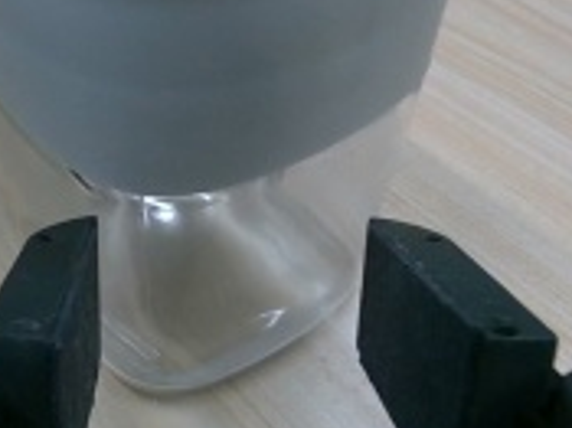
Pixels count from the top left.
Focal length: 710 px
the surface at <540, 423> observed depth:
78 millimetres
more distant: the surface at <132, 383> or the surface at <560, 328>:
The surface at <560, 328>
the surface at <246, 282> depth value:
176 millimetres
lens-to-surface at <518, 223> distance:
199 millimetres
estimated depth of the surface at <452, 426>:
81 millimetres
